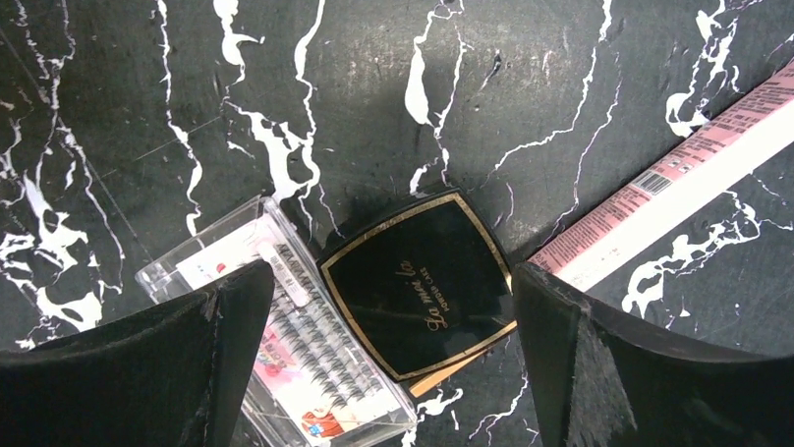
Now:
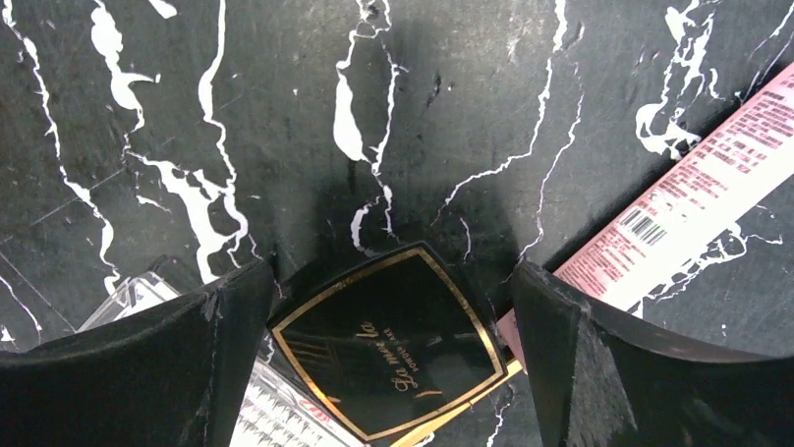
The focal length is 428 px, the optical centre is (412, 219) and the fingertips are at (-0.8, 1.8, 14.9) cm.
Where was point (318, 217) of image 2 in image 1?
[382, 172]
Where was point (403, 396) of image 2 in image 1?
[434, 336]
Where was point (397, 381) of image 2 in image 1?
[429, 320]
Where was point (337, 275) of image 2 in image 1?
[383, 217]
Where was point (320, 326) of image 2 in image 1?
[364, 264]
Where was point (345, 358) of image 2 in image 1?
[384, 295]
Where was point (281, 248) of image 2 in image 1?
[346, 198]
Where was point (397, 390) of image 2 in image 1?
[429, 329]
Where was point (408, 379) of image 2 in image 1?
[439, 319]
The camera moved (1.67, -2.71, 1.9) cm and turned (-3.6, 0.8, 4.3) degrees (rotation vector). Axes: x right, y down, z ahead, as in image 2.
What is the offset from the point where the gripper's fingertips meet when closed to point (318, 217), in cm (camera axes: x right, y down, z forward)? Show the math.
Same point in image 1: (382, 172)
Lens distortion: small
Corrected for the turn = (382, 172) rotated by (3.6, -0.8, -4.3) degrees = (371, 147)
Disparity in y = 147 - 217 = -70 px
Pixels from centre = 147 - 219 = -72 px
Depth = (focal length × move down - pixels from centre × move ahead) / disparity = (428 × (-2.71) - (-72) × 1.9) / (-70) = (-1159.88 - (-136.8)) / (-70) = -1023.08 / (-70) = 14.6 cm
Right of the camera = (x - centre x) × depth / focal length = (318 - 412) × 14.6 / 428 = -3.2 cm
Down from the camera = (y - centre y) × depth / focal length = (217 - 219) × 14.6 / 428 = -0.1 cm
Offset = (right, down, depth) - fingertips = (-3.2, -0.1, 14.6) - (-0.8, 1.8, 14.9) = (-2.4, -1.9, -0.3) cm
Is that point where the fingertips would close? maybe
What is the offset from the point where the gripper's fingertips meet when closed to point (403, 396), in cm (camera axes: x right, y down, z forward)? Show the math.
Same point in image 1: (434, 336)
Lens distortion: small
Corrected for the turn = (434, 336) rotated by (3.6, -0.8, -4.3) degrees = (435, 306)
Disparity in y = 306 - 396 = -90 px
Pixels from centre = 306 - 219 = 87 px
Depth = (focal length × move down - pixels from centre × move ahead) / disparity = (428 × (-2.71) - 87 × 1.9) / (-90) = (-1159.88 - 165.3) / (-90) = -1325.18 / (-90) = 14.7 cm
Right of the camera = (x - centre x) × depth / focal length = (403 - 412) × 14.7 / 428 = -0.3 cm
Down from the camera = (y - centre y) × depth / focal length = (396 - 219) × 14.7 / 428 = 6.1 cm
Offset = (right, down, depth) - fingertips = (-0.3, 6.1, 14.7) - (-0.8, 1.8, 14.9) = (0.5, 4.3, -0.2) cm
Is that point where the fingertips would close? no
